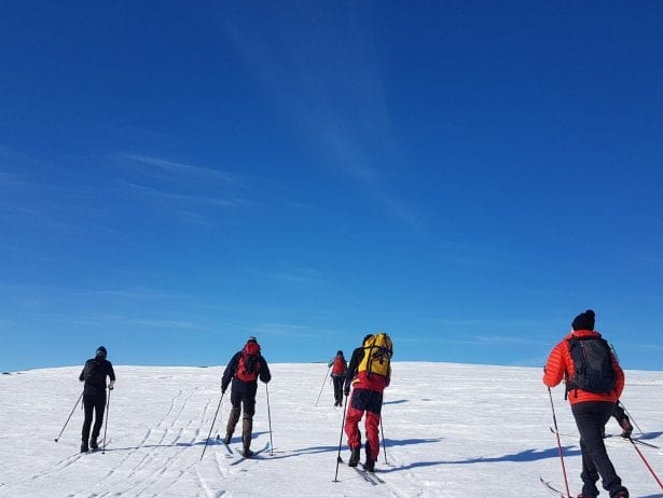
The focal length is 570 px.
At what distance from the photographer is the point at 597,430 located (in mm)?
5682

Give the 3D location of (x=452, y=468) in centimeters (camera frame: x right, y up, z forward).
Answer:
(185, -338, 858)

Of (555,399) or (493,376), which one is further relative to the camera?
(493,376)

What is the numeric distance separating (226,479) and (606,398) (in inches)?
204

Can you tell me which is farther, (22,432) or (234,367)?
(22,432)

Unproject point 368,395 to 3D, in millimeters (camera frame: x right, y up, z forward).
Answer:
(576, -2293, 8831)

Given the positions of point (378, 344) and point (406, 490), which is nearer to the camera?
point (406, 490)

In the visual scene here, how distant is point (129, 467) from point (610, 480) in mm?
7090

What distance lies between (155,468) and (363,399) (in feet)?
11.2

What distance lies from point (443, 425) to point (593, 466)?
8.74m

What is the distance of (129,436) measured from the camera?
13115 millimetres

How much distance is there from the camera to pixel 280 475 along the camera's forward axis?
825 centimetres

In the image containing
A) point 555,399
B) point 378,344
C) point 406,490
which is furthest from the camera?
point 555,399

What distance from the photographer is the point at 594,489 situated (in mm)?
5975

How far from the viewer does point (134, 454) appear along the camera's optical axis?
10.5m

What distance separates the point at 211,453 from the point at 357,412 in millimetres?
3370

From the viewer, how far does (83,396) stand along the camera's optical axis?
11.5 metres

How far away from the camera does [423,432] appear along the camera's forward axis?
43.6 ft

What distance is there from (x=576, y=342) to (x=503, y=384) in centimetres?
2412

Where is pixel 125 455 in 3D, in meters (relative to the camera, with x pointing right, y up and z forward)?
(-3.74, -3.77, 10.42)

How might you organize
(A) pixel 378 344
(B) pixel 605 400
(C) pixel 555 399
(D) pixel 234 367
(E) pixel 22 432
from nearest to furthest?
(B) pixel 605 400 < (A) pixel 378 344 < (D) pixel 234 367 < (E) pixel 22 432 < (C) pixel 555 399

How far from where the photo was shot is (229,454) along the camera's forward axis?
10.4 metres

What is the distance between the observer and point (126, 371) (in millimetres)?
41856
